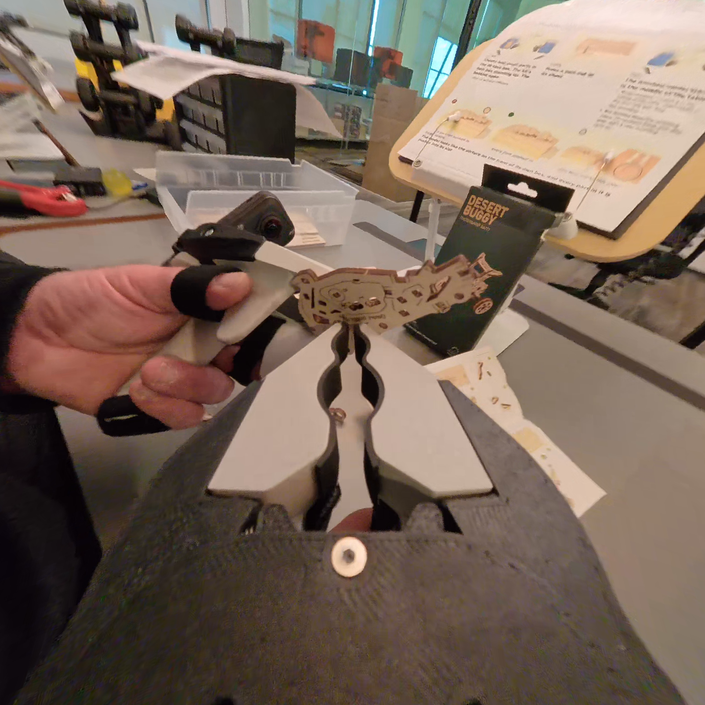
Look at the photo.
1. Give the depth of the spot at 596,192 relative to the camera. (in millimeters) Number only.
299
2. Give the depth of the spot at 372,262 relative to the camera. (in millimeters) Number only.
561
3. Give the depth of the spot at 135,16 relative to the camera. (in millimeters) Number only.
839
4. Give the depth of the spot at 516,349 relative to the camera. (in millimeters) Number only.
422
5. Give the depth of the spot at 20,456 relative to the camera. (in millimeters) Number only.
215
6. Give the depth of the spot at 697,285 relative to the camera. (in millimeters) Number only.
2968
